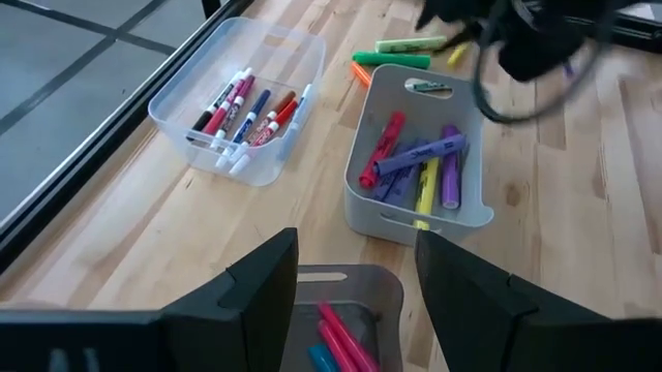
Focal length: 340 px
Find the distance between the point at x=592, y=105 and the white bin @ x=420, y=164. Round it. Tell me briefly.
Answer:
Around 0.32m.
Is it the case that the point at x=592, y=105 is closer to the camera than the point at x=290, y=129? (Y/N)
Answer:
N.
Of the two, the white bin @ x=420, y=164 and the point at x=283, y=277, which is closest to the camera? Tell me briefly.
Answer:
Should be the point at x=283, y=277.
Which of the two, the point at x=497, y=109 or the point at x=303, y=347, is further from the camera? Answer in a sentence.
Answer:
The point at x=497, y=109 is the more distant one.
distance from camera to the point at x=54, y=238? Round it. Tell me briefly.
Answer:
Close to 0.35m.
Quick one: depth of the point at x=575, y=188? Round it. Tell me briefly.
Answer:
Close to 0.42m.
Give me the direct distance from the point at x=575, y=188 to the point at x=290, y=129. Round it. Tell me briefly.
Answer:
Roughly 0.37m.
